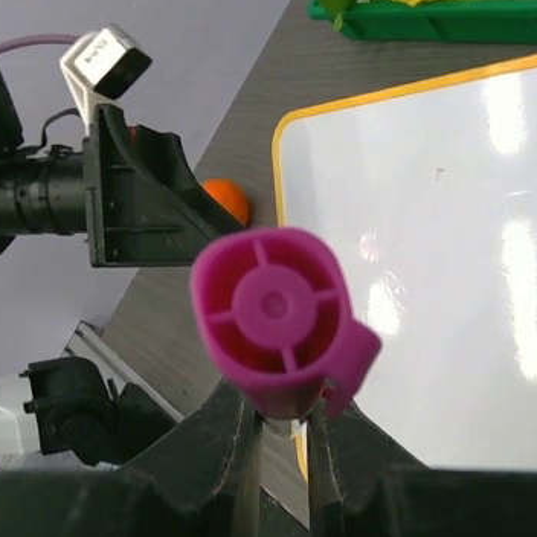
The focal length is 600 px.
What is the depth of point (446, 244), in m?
0.327
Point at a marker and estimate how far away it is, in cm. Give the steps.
Pixel: (272, 318)
Endpoints: (213, 361), (346, 290)
Span in pixels = sqrt((346 - 213)^2 + (361 - 290)^2) = 151 px
Actual span ≈ 1.8 cm
Depth = focal length * actual span / span in pixels = 600 * 1.8 / 151 = 7.2 cm
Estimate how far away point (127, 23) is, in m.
0.796
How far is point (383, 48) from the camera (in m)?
0.664
